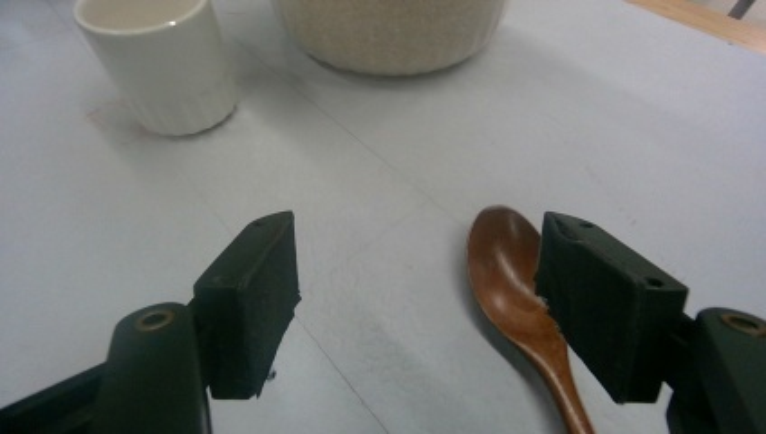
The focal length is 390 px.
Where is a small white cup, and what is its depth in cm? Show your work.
Pixel: (152, 38)
Edges: (110, 75), (221, 38)
Size in the image = √((221 − 110)² + (75 − 38)²) = 117 px
Physical size ≈ 5.9 cm
Depth = focal length × physical size ÷ size in the image = 390 × 5.9 ÷ 117 = 19.7 cm
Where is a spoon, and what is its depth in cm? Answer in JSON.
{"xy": [503, 239], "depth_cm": 17.8}
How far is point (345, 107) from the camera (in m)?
0.257
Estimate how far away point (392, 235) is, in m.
0.198
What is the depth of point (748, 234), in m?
0.203
